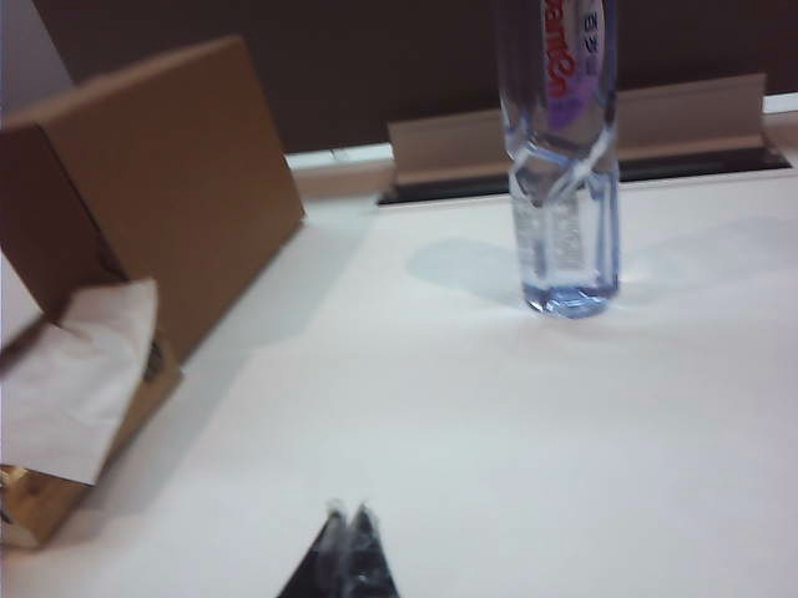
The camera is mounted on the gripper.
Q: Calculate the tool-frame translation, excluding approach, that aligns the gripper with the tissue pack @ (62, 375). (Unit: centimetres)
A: To line the gripper up with the tissue pack @ (62, 375) in its own frame, it should move 17.8cm to the left and 11.3cm down.
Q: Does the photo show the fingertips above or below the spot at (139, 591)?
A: The fingertips appear above the spot at (139, 591) in the photo.
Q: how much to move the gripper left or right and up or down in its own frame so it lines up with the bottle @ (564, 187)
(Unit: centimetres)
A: The alignment correction needed for the bottle @ (564, 187) in the tool frame is 9.3cm to the right and 3.3cm down.
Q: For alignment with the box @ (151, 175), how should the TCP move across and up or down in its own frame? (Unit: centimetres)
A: In the tool frame, pointing the fingers straight at the box @ (151, 175) calls for a shift of 16.5cm to the left and 4.6cm down.
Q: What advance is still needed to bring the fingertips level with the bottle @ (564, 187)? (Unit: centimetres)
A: That'd be 24.4cm.
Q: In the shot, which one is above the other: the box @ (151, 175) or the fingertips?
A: The box @ (151, 175) appears above the fingertips in the shot.
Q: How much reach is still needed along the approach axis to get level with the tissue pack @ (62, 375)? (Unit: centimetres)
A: 17.2cm.
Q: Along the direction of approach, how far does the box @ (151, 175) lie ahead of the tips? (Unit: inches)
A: The box @ (151, 175): 11.7in.
